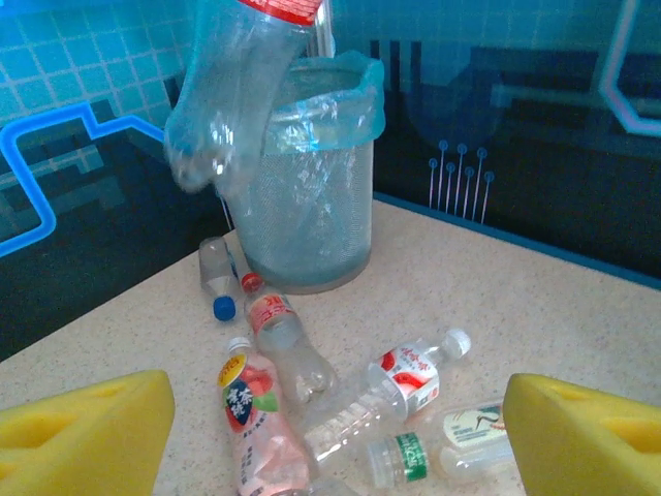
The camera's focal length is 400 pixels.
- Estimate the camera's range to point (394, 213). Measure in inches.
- That's 31.4 inches.
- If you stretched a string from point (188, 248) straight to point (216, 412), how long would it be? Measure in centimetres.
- Estimated: 35.6 centimetres.
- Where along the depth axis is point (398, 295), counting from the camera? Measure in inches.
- Roughly 23.8 inches.
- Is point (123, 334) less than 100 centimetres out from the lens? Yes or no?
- Yes
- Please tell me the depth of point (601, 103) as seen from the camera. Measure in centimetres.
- Point (601, 103) sits about 53.9 centimetres away.
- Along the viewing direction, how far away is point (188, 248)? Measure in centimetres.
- I'd say 73.8 centimetres.
